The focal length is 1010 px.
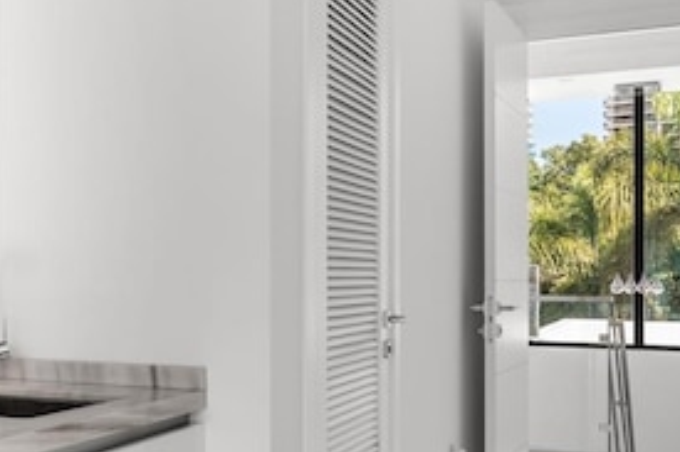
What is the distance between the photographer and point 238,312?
7.03 ft

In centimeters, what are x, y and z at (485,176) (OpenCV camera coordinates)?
(56, -19, 412)

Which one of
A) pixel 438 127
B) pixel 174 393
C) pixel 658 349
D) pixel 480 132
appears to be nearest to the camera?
pixel 174 393

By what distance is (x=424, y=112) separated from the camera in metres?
3.66

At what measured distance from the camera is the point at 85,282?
7.43ft

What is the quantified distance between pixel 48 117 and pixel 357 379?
116cm

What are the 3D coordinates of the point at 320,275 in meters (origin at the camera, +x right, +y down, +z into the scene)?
(-0.05, 0.12, 2.45)

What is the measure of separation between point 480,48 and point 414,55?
1176 millimetres

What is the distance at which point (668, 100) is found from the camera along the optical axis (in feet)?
27.5

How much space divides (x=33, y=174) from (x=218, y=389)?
0.69m

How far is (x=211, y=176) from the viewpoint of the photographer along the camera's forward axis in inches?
85.6

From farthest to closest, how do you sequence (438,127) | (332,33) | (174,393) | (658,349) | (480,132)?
(658,349) > (480,132) > (438,127) > (332,33) > (174,393)

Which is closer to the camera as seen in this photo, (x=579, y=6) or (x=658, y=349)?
(x=579, y=6)

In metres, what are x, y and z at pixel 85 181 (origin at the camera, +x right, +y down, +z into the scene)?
(-0.59, -0.10, 2.28)

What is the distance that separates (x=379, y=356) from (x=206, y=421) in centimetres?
102

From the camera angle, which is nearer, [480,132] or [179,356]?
[179,356]

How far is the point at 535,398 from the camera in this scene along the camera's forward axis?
744cm

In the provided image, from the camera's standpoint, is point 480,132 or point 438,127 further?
point 480,132

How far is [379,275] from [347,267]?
0.30m

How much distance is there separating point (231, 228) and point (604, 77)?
5616 millimetres

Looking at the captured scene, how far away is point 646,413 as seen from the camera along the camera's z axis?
774 cm

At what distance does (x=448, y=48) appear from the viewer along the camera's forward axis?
4058 millimetres

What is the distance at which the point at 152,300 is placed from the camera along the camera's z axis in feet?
7.24
